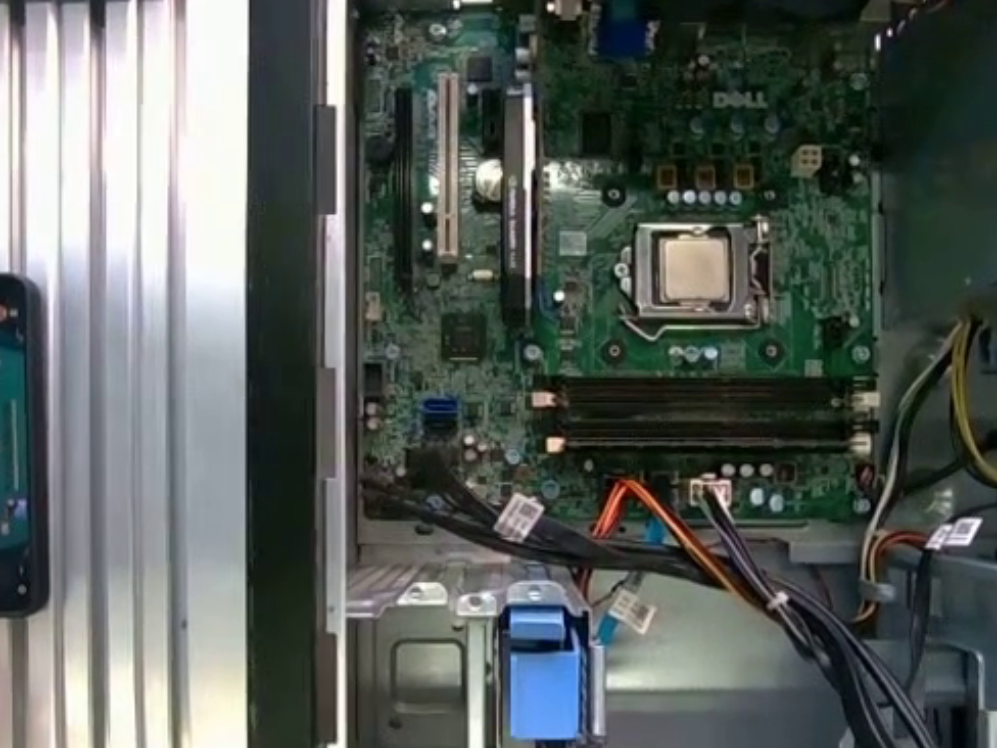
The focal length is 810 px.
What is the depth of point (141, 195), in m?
0.400
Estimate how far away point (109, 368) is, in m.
0.401
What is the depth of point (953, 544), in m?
0.314
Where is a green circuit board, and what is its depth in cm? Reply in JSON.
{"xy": [695, 127], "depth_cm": 37.9}
